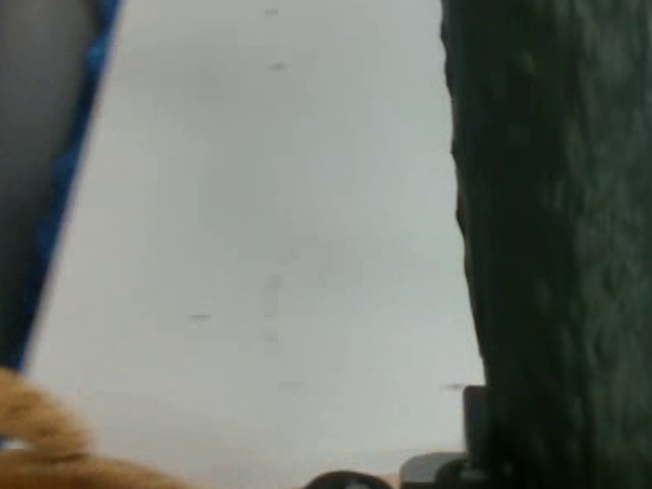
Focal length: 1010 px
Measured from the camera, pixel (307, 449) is 42.5 cm away.
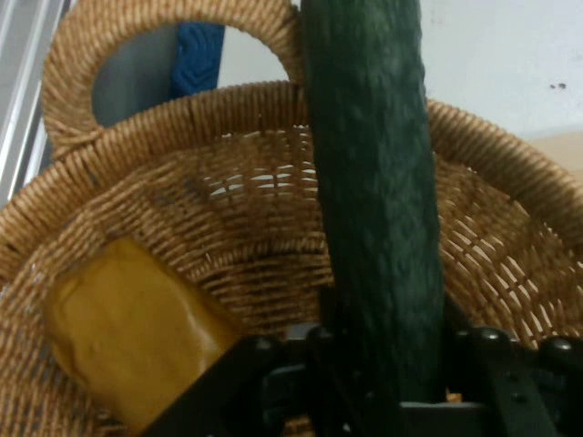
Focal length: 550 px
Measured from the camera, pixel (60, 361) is 20.6 cm away.
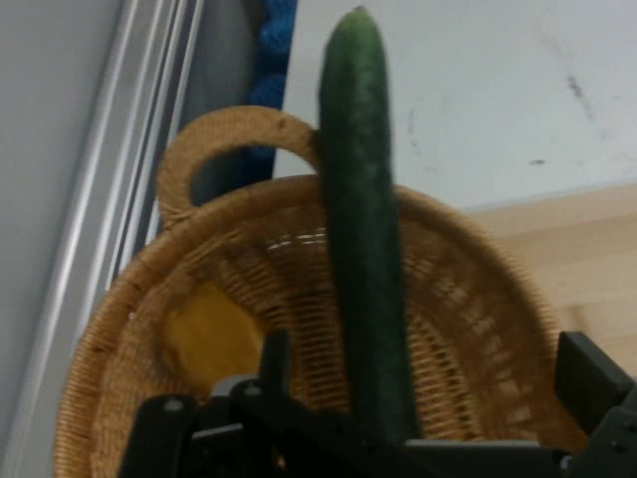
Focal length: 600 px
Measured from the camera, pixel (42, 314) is 48.5 cm away.
